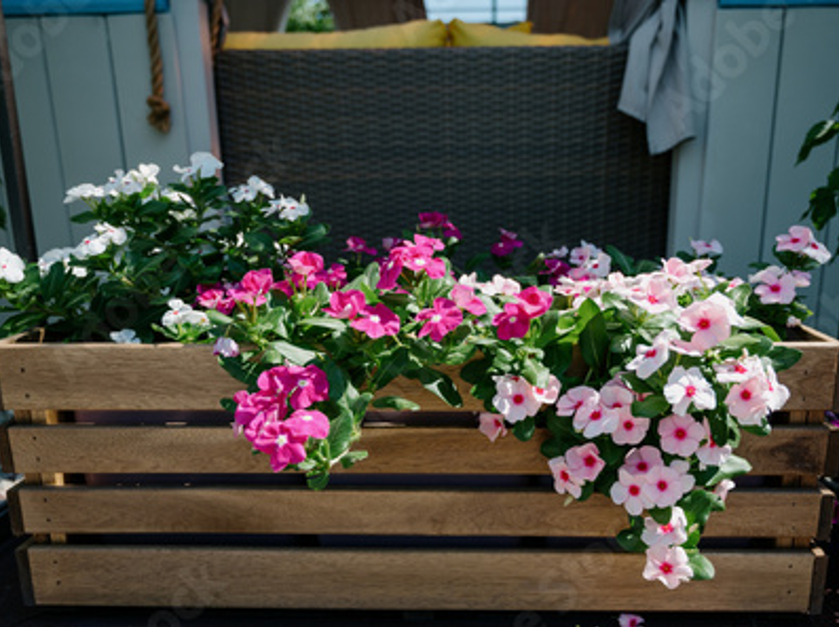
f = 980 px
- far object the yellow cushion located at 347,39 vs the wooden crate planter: yellow cushion
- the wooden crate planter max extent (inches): 32.3
